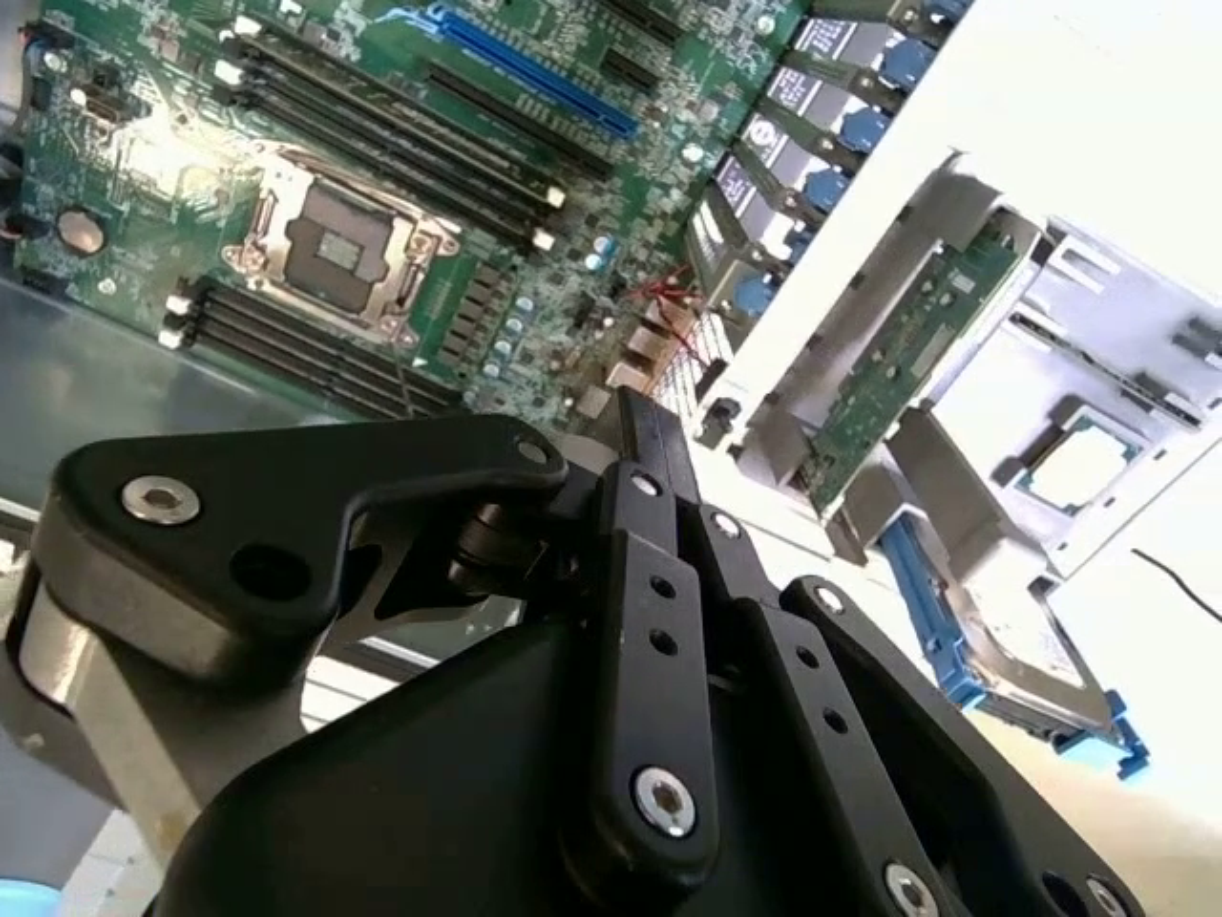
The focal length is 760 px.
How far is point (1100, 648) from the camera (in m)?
0.550
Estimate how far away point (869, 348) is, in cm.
39.2
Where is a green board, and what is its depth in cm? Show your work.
Position in the image: (957, 285)
Edge pixels: (805, 485), (998, 231)
Size in the image = √((998 − 805)² + (485 − 231)²) = 319 px
True size ≈ 14.8 cm
Distance = focal length × true size ÷ size in the image = 760 × 14.8 ÷ 319 = 35.3 cm
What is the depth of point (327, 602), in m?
0.070
